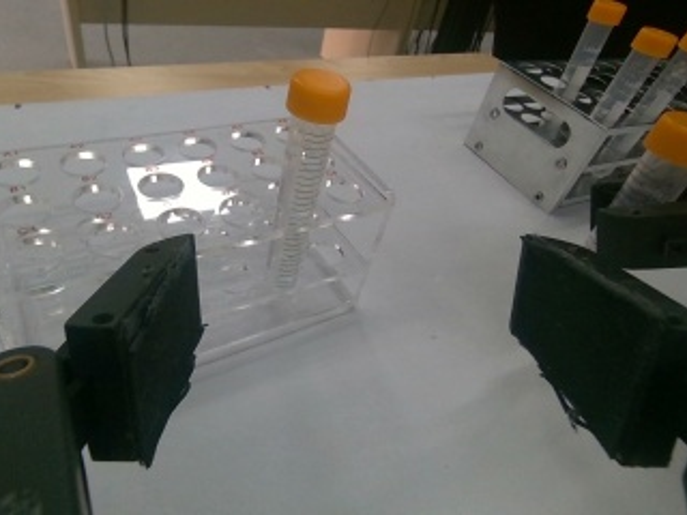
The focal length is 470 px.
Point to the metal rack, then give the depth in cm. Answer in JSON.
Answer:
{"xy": [552, 134], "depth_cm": 35.0}

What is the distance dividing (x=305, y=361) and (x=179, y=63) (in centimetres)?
207.7

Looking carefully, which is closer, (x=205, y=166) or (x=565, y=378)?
(x=565, y=378)

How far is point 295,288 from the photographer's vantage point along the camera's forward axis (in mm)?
215

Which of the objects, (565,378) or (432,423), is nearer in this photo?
(565,378)

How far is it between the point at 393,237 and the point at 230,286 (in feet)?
0.44

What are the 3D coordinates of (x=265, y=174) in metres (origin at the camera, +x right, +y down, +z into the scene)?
(-0.034, -0.036, 0.200)

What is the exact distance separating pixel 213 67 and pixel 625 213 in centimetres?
42.4

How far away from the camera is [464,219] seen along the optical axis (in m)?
0.33

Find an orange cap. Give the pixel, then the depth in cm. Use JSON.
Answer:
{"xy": [677, 146], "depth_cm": 15.3}

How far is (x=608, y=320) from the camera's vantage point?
81mm

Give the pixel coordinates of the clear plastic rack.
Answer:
(164, 226)

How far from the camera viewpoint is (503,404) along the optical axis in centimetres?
22.6

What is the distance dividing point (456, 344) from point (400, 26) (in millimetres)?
1716

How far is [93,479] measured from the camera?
0.16m

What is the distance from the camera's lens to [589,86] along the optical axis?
0.36 m

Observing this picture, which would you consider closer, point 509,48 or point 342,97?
point 342,97

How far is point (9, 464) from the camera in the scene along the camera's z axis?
4.5cm

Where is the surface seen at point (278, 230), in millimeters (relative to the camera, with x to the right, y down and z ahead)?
(-26, -11, 183)

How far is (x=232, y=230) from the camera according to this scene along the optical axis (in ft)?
0.57
